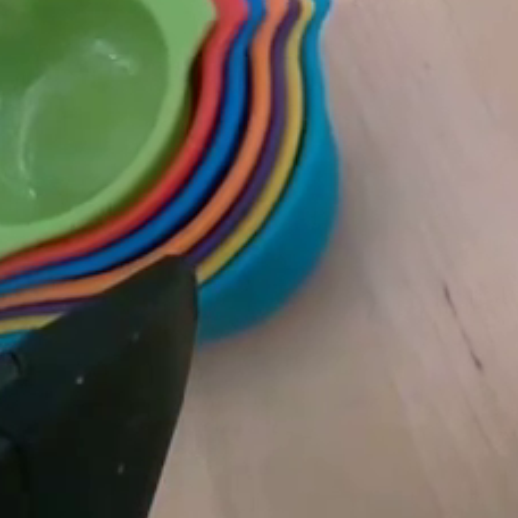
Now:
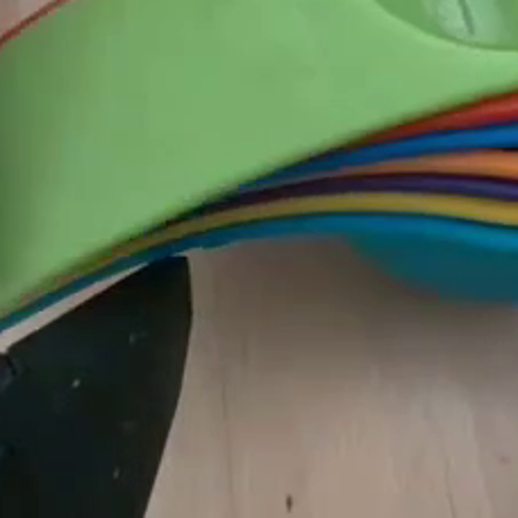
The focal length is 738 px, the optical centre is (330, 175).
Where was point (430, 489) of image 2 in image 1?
hidden
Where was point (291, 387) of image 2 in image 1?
hidden
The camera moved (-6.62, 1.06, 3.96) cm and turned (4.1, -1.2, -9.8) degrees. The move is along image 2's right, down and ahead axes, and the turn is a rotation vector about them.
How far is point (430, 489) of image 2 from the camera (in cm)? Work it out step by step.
Same point in image 1: hidden, so can't triangulate
Depth by eye ≈ 13.0 cm
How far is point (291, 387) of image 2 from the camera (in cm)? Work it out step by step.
Same point in image 1: hidden, so can't triangulate
Depth by eye ≈ 14.1 cm
